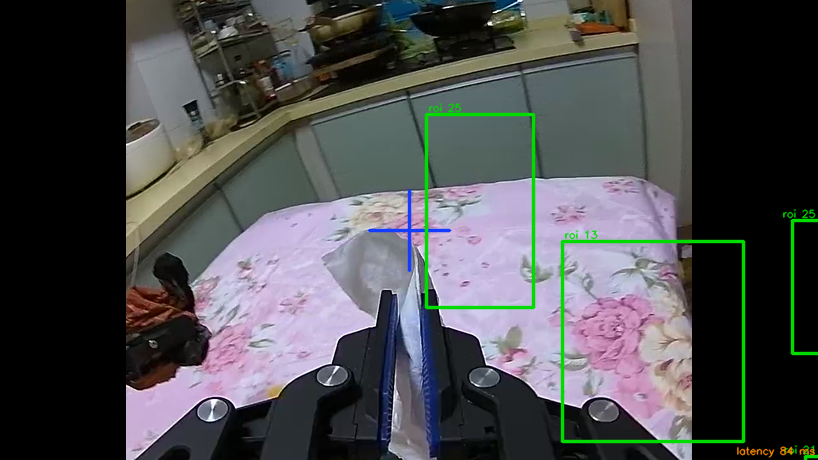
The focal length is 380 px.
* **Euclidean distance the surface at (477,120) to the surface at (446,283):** 864 millimetres
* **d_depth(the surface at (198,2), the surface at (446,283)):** 755 millimetres
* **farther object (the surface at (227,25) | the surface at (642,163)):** The surface at (227,25)
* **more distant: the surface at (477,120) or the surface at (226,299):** The surface at (477,120)
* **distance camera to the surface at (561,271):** 358 millimetres
